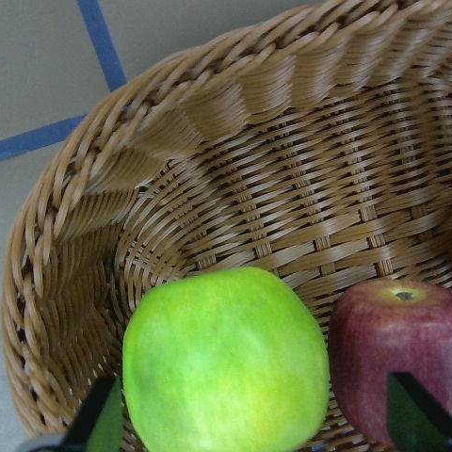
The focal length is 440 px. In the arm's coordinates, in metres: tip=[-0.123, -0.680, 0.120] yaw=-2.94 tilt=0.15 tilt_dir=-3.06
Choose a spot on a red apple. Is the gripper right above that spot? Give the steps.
Red apple: at (391, 325)
Going straight down, the gripper lands at: (216, 306)
Error right in the picture: about 0.072 m
Error up in the picture: about 0.005 m (measured parallel to the ground, though from here the point appears below the landing spot)
Picture right, in the arm's axes = (cos(yaw), sin(yaw)) = (cos(-2.94), sin(-2.94)) = (-0.980, -0.200)
Picture up, in the arm's axes = (-sin(yaw), cos(yaw)) = (0.200, -0.980)
Move = error right * picture right + error up * picture up = 0.072 * (-0.980, -0.200) + 0.005 * (0.200, -0.980) = (-0.070, -0.019) m
Target = tip + move = (-0.123, -0.680) + (-0.070, -0.019) = (-0.193, -0.699) m
Length of the move = sqrt((-0.070)^2 + (-0.019)^2) = 0.073 m
Lined up (within 0.02 m)? 0.073 >= 0.02, so no
